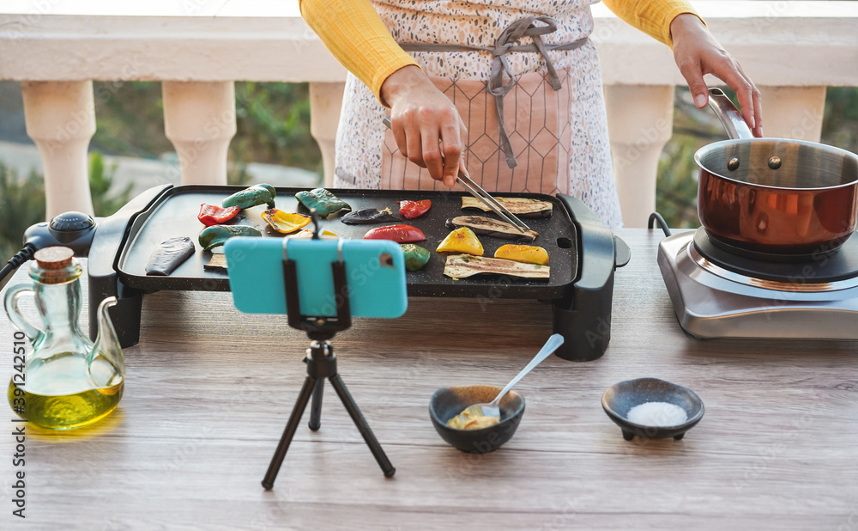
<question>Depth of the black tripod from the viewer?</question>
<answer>1.04 metres</answer>
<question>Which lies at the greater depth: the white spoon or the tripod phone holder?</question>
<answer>the white spoon</answer>
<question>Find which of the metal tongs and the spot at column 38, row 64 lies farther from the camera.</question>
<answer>the spot at column 38, row 64</answer>
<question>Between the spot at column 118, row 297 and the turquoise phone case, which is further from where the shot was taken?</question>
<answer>the spot at column 118, row 297</answer>
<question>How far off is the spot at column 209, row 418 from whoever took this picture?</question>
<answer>1.17 metres</answer>
